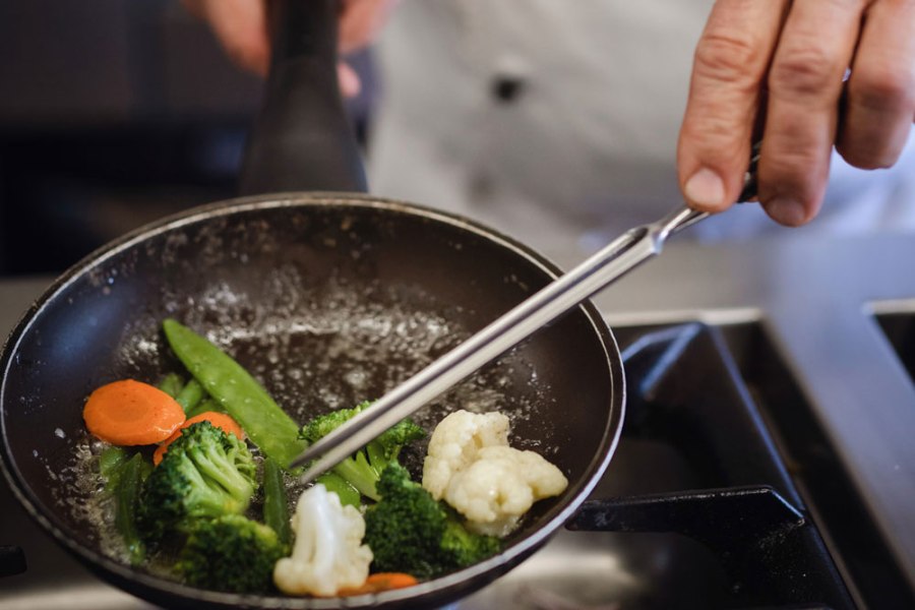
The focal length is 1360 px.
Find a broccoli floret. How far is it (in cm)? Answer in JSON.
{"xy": [419, 531], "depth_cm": 45.5}
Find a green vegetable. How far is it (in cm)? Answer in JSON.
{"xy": [236, 393], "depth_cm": 52.8}
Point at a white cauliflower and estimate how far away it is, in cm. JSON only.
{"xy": [486, 472], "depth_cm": 46.6}
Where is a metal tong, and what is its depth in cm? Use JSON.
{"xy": [505, 334], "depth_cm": 45.9}
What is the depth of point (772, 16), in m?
0.463
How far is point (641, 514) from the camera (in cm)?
48.6
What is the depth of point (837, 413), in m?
0.562
